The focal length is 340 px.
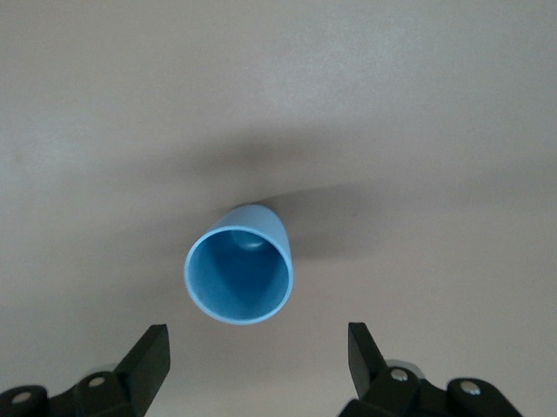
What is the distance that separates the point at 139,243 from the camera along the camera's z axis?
0.354 m

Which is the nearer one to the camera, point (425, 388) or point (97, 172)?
point (425, 388)

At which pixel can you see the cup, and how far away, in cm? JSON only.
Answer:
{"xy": [239, 272], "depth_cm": 31.4}

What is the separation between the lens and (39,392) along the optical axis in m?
0.101

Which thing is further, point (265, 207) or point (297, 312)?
point (297, 312)

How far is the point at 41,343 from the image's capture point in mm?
392

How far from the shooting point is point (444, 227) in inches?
13.24

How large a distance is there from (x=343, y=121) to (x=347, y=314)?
0.206 meters

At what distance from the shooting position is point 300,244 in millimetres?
348

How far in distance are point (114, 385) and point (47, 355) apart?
38.8 centimetres

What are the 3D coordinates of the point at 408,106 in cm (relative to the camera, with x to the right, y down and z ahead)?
(11.7, -9.5, 30.6)

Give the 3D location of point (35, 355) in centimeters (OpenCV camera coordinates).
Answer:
(-29.3, 17.4, 39.8)

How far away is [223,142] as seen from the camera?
32.2cm

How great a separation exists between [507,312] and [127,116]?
0.440 metres

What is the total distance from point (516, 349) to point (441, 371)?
84mm

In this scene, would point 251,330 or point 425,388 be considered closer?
point 425,388

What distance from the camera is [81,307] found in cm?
37.8

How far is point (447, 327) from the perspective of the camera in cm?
36.7
